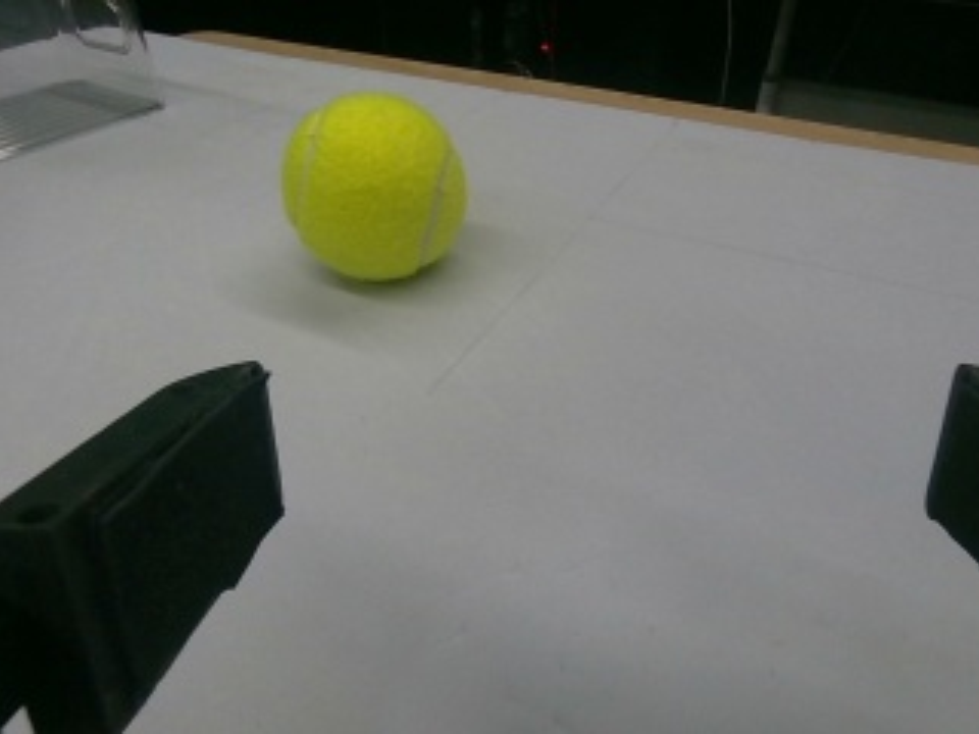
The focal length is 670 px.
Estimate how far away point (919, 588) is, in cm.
15.7
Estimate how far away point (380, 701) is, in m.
0.134
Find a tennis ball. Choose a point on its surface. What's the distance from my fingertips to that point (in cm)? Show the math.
Where the fingertips would meet: at (599, 405), depth ≈ 11.2 cm
Tennis ball: at (374, 175), depth ≈ 21.4 cm
Forward = object depth - fingertip depth = 21.4 - 11.2 = 10.2 cm
Right of the fingertips ≈ -6.4 cm
Down from the fingertips ≈ -6.8 cm
Total distance = sqrt(forward^2 + right^2 + down^2) = sqrt(10.2^2 + (-6.4)^2 + (-6.8)^2) = 13.8 cm
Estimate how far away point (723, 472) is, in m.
0.185
